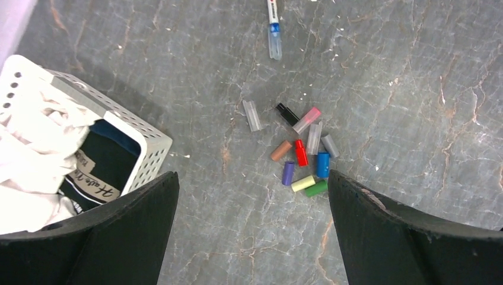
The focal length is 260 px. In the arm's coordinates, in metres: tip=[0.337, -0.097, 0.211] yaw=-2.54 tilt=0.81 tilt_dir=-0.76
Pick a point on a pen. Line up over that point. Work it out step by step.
Pen: at (274, 38)
Where the gripper would land: (284, 143)
Gap right in the image ≈ -0.013 m
Gap up in the image ≈ 0.134 m
Image right, in the arm's axes = (cos(yaw), sin(yaw)) = (cos(-2.54), sin(-2.54)) = (-0.824, -0.566)
Image up, in the arm's axes = (-sin(yaw), cos(yaw)) = (0.566, -0.824)
Move = gap right * image right + gap up * image up = -0.013 * (-0.824, -0.566) + 0.134 * (0.566, -0.824) = (0.087, -0.103) m
Target = tip + move = (0.337, -0.097) + (0.087, -0.103) = (0.424, -0.200) m
Distance to move = sqrt(0.087^2 + (-0.103)^2) = 0.135 m
Already lined up (within 0.02 m)? 0.135 >= 0.02, so no
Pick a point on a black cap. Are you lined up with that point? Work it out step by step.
Black cap: at (290, 117)
Where the gripper would land: (284, 143)
Gap right in the image ≈ 0.009 m
Gap up in the image ≈ 0.035 m
Image right, in the arm's axes = (cos(yaw), sin(yaw)) = (cos(-2.54), sin(-2.54)) = (-0.824, -0.566)
Image up, in the arm's axes = (-sin(yaw), cos(yaw)) = (0.566, -0.824)
Move = gap right * image right + gap up * image up = 0.009 * (-0.824, -0.566) + 0.035 * (0.566, -0.824) = (0.012, -0.034) m
Target = tip + move = (0.337, -0.097) + (0.012, -0.034) = (0.349, -0.131) m
Distance to move = sqrt(0.012^2 + (-0.034)^2) = 0.036 m
Lined up (within 0.02 m)? 0.036 >= 0.02, so no
